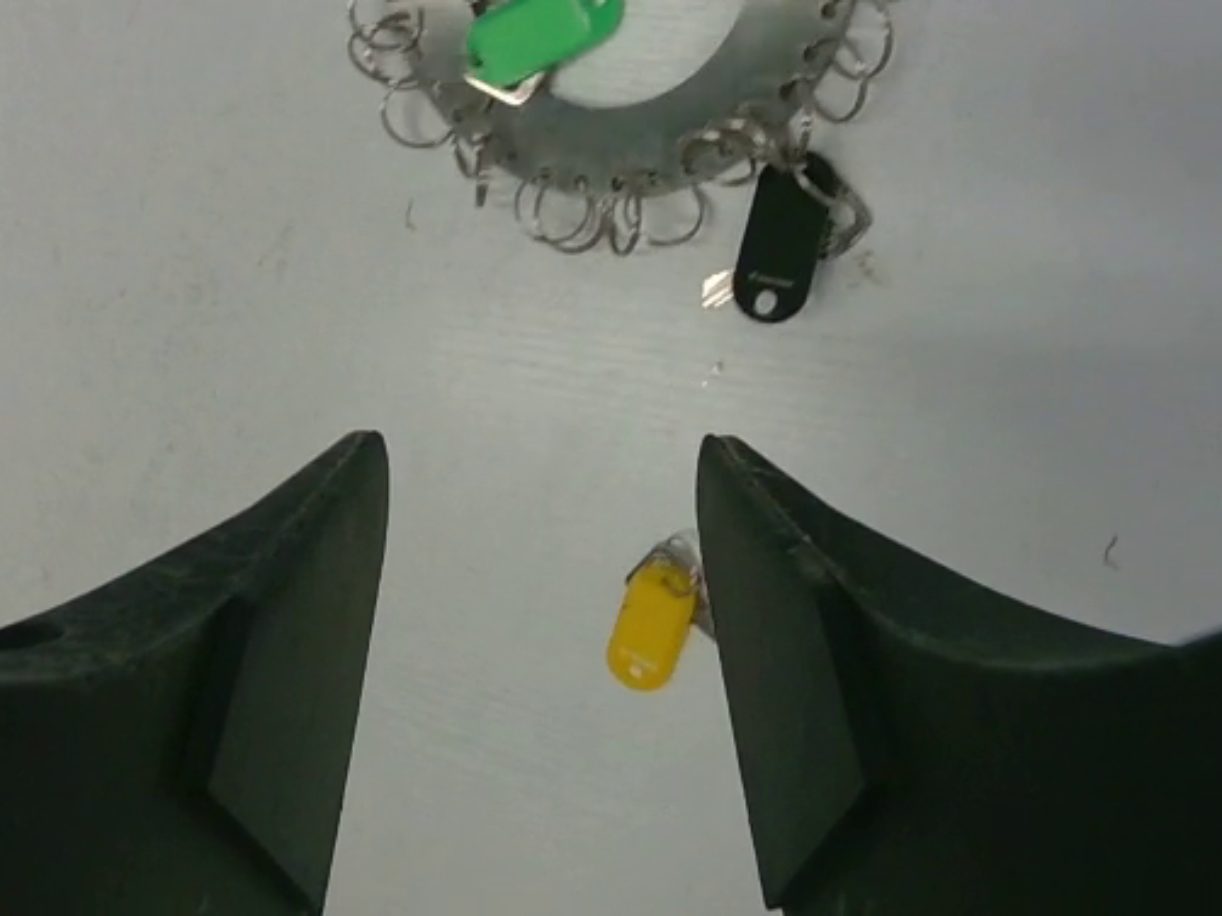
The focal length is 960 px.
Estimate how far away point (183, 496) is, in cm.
39.2
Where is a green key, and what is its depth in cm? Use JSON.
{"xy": [567, 15], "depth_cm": 27.4}
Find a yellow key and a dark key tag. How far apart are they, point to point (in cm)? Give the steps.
Yellow key: pixel (657, 611), depth ≈ 31.2 cm
Dark key tag: pixel (788, 236), depth ≈ 26.1 cm
Difference in the image plane ≈ 12.1 cm
Depth difference = 31.2 - 26.1 = 5.1 cm
Distance = √(difference in the image plane² + depth difference²) = √(12.1² + 5.1²) = 13.1 cm
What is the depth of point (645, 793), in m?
0.338
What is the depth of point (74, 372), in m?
0.399
